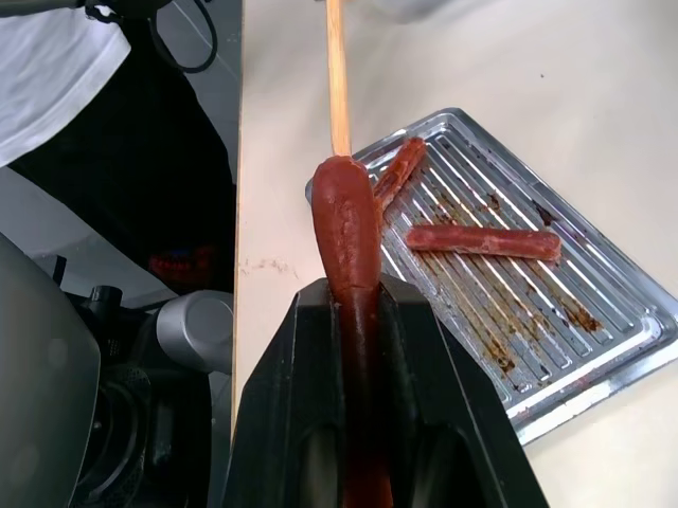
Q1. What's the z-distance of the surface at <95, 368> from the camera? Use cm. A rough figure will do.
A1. 30 centimetres

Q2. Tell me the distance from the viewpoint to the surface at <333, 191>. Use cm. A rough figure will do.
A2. 9 centimetres

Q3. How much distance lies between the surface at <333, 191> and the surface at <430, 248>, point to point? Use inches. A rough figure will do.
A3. 7 inches

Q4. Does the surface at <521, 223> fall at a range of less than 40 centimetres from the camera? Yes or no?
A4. yes

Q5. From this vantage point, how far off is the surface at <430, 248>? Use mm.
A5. 264 millimetres

